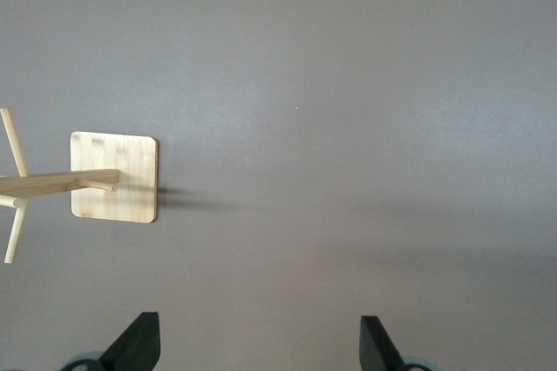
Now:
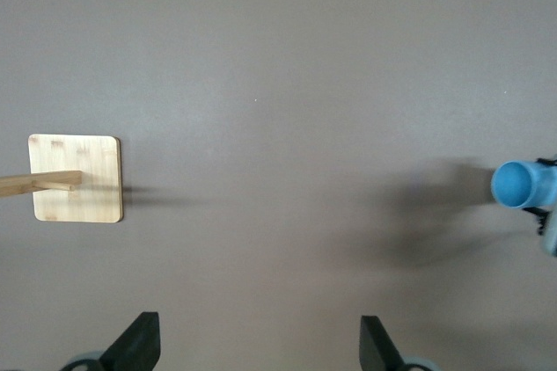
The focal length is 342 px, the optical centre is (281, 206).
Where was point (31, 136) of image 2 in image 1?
[73, 133]
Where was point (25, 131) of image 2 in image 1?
[68, 128]
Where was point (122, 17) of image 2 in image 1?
[169, 19]
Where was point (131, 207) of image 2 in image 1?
[165, 209]
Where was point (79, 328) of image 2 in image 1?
[106, 324]
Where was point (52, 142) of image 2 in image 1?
[93, 140]
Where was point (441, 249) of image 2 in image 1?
[478, 270]
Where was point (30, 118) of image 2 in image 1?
[73, 115]
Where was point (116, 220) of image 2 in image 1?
[150, 220]
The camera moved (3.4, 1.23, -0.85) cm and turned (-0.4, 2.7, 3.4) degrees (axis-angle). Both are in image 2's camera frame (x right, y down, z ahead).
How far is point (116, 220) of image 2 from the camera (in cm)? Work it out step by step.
In image 1: (150, 220)
Lens distortion: small
Corrected for the turn = (150, 220) rotated by (0.4, -2.7, -3.4) degrees = (132, 226)
Disparity in x = 132 - 116 = 16 px
Pixels from centre = 132 - 281 = -149 px
Depth = (focal length * move right - pixels from centre * move ahead) / disparity = (342 * 3.4 - (-149) * (-0.85)) / 16 = (1162.8 - 126.65) / 16 = 1036.15 / 16 = 64.8 cm
